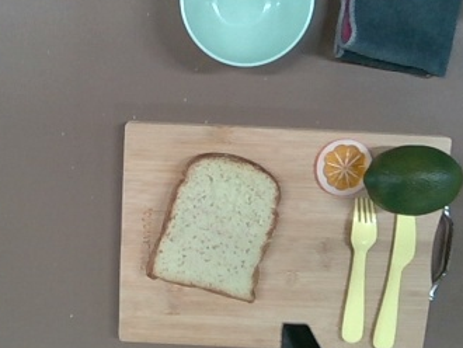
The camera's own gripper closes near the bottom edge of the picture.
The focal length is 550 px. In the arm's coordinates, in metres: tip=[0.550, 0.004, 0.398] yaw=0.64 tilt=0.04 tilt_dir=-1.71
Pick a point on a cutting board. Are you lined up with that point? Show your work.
Cutting board: at (306, 261)
Where the gripper would land: (157, 143)
Error right in the picture ≈ 0.155 m
Error up in the picture ≈ -0.128 m
Picture right, in the arm's axes = (cos(yaw), sin(yaw)) = (cos(0.64), sin(0.64)) = (0.802, 0.597)
Picture up, in the arm's axes = (-sin(yaw), cos(yaw)) = (-0.597, 0.802)
Move = error right × picture right + error up × picture up = 0.155 × (0.802, 0.597) + (-0.128) × (-0.597, 0.802) = (0.201, -0.010) m
Goal = tip + move = (0.550, 0.004) + (0.201, -0.010) = (0.751, -0.006) m
Distance to move = √(0.201² + (-0.010)²) = 0.201 m
Lined up (within 0.02 m)? 0.201 ≥ 0.02, so no
